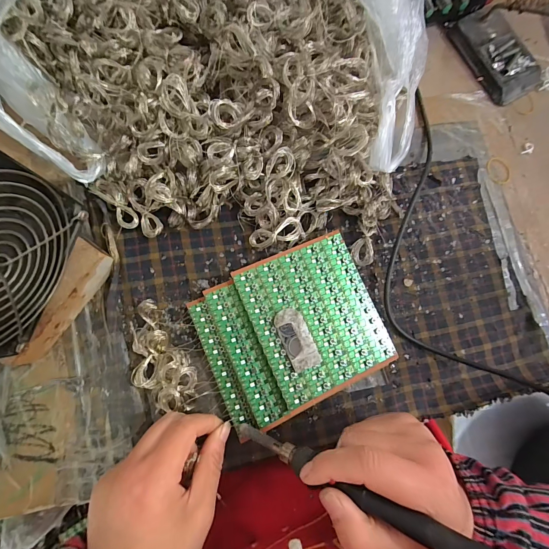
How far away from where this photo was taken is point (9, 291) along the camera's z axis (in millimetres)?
190

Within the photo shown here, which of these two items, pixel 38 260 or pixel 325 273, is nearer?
pixel 38 260

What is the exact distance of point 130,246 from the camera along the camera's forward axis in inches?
11.19

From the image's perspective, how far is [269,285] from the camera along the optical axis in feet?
0.86

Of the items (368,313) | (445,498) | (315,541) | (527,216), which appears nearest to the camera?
(445,498)

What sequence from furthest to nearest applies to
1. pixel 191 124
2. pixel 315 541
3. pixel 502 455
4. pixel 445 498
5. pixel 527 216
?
pixel 502 455 > pixel 527 216 > pixel 191 124 > pixel 315 541 > pixel 445 498

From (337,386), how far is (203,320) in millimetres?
128

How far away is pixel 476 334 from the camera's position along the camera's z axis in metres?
0.30

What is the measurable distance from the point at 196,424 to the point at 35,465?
151 millimetres

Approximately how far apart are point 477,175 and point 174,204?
31.5cm

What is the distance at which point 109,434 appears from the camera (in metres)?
0.26

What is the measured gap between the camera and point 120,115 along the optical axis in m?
0.25

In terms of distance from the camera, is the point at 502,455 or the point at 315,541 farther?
the point at 502,455

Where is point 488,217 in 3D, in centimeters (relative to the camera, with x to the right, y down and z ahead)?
(22.7, -6.0, 32.4)

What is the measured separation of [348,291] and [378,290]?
0.04 m

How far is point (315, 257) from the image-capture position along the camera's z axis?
10.81 inches

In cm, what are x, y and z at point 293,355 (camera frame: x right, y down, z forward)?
(1.6, 6.6, 25.0)

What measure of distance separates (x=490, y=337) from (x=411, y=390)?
3.88 inches

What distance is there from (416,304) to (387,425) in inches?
5.13

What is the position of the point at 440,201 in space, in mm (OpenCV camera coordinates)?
(176, -77, 322)

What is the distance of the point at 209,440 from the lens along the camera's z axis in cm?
23.6

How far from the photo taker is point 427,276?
1.010 feet
